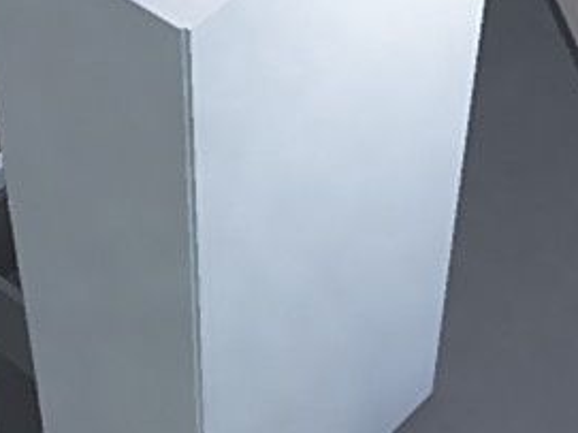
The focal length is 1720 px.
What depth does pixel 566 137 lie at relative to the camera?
5.207 ft

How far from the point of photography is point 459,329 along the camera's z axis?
144.4 centimetres

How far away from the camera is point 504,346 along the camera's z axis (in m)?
1.434

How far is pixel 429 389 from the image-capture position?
139.4 centimetres
